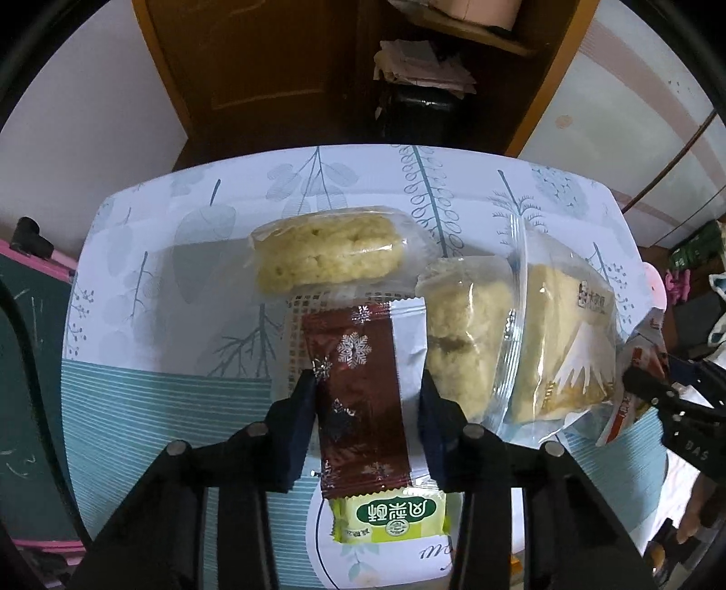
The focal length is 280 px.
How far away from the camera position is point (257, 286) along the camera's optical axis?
18.0cm

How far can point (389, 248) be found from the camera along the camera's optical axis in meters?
0.140

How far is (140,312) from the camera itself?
170 millimetres

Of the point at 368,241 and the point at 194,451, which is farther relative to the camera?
the point at 368,241

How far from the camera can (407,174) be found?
0.705 ft

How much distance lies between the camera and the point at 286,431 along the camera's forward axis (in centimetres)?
7.7

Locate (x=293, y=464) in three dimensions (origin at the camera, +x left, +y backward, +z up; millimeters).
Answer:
(20, -71, -46)

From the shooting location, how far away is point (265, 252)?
136 mm

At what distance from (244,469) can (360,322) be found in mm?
69

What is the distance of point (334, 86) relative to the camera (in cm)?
92.5

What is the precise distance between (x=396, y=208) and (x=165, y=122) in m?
1.316

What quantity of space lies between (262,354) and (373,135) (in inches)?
43.67

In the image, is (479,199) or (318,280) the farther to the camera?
(479,199)

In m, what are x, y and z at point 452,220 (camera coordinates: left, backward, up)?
(-0.071, -0.202, 0.068)

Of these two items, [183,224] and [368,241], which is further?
[183,224]

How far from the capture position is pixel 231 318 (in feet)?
0.567

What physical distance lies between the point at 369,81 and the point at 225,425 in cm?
119.8
